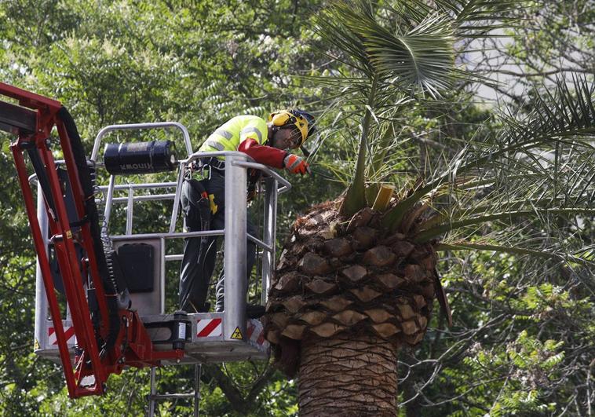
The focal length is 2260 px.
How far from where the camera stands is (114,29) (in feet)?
116

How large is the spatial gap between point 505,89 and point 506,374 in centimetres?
512

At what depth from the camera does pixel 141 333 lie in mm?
15492

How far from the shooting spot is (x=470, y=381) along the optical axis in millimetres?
29922

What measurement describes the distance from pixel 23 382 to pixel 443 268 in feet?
20.7

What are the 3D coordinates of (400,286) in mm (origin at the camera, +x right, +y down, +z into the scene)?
(691, 520, 15125)

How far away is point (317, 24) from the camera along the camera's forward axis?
1466 centimetres

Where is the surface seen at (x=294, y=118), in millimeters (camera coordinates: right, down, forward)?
(-21, -696, 17578)

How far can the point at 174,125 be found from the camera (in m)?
16.5

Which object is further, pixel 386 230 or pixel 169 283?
pixel 169 283

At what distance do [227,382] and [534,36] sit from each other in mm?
6646

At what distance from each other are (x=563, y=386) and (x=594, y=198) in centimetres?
1165

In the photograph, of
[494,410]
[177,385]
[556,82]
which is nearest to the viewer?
[556,82]

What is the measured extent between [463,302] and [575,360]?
17.3ft

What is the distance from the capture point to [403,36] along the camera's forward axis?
13.9 meters

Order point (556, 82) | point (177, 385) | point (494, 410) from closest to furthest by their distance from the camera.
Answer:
point (556, 82) < point (494, 410) < point (177, 385)

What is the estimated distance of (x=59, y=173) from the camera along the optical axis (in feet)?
52.0

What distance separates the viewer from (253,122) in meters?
16.9

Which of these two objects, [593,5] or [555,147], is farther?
[593,5]

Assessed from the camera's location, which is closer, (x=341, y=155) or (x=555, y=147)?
(x=555, y=147)

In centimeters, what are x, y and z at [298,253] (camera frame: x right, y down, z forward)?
(1, 31, 1553)

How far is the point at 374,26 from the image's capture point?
13578 millimetres

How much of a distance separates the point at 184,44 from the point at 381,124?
1810 centimetres
